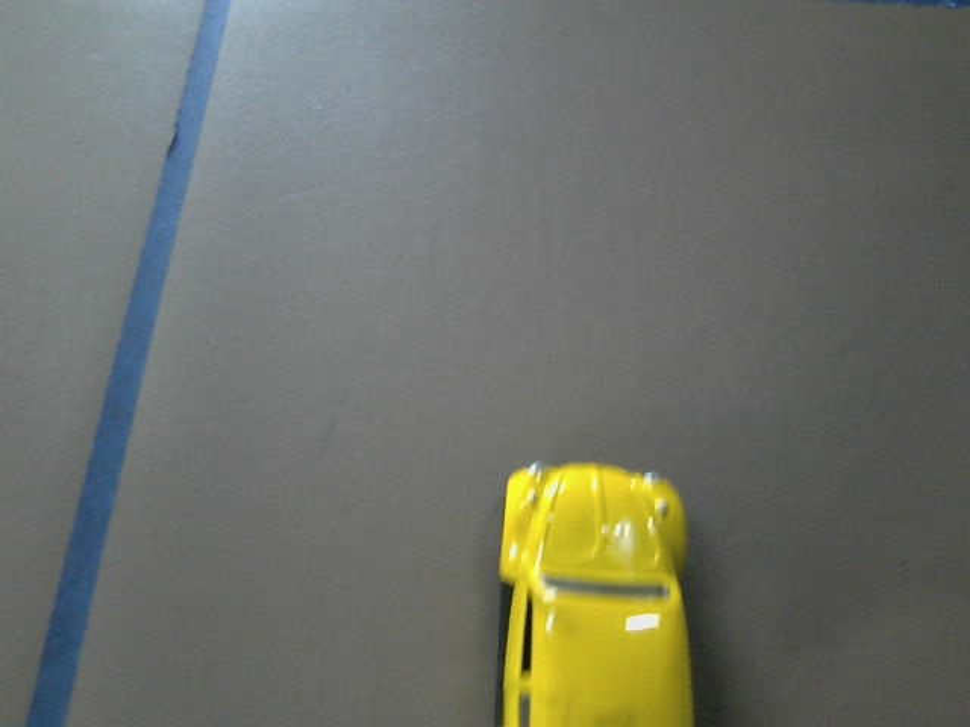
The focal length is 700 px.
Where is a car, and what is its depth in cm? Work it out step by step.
Location: (594, 533)
Edges: (511, 596), (681, 594)
Apparent span = sqrt((681 - 511)**2 + (596 - 594)**2) = 170 px
Actual span ~ 4.0 cm
Depth = focal length * actual span / apparent span = 700 * 4.0 / 170 = 16.5 cm
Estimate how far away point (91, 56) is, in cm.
28.4
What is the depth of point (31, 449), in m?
0.211
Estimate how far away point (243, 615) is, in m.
0.192
